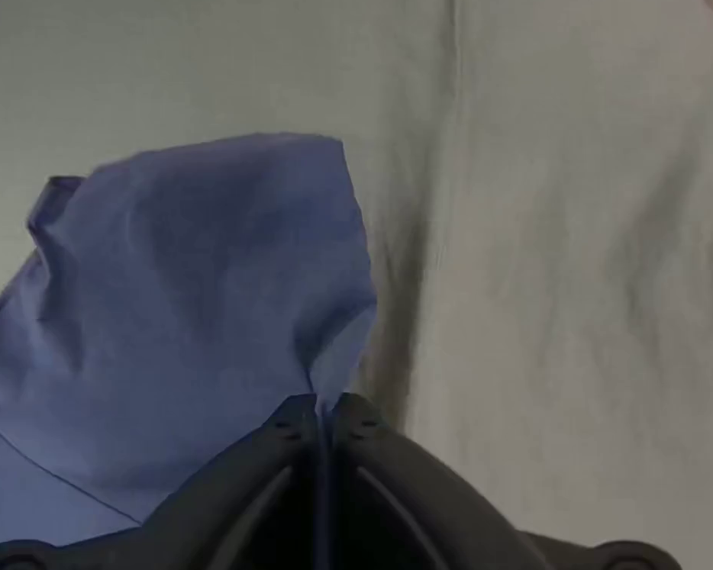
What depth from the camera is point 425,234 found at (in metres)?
0.193

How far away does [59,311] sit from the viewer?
17.7cm

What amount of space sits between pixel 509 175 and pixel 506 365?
0.309 ft

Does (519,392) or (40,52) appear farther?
(40,52)

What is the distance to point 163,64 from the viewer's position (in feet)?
0.771

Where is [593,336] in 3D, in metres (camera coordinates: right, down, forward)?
(0.106, 0.026, 0.177)

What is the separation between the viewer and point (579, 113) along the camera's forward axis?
22.0 centimetres

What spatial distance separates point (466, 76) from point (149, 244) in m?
0.197

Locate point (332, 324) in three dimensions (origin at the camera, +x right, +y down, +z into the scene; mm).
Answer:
(-10, 16, 176)

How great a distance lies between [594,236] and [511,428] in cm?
10.1

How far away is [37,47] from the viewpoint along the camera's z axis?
25.2 cm

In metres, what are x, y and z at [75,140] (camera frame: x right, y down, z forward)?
(-0.169, -0.083, 0.214)

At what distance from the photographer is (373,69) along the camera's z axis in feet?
0.752

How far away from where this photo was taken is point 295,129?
21.4 cm

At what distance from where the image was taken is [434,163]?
206mm

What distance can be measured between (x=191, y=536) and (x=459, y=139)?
20.7 cm

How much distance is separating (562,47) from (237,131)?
21.9 centimetres

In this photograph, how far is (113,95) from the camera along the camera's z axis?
0.226m

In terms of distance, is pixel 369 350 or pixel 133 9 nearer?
pixel 369 350

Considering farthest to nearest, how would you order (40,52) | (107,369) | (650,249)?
(40,52), (650,249), (107,369)

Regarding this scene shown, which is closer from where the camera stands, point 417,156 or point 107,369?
point 107,369

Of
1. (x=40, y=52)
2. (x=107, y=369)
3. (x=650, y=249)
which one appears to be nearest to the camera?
(x=107, y=369)

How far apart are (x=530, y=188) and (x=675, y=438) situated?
142mm
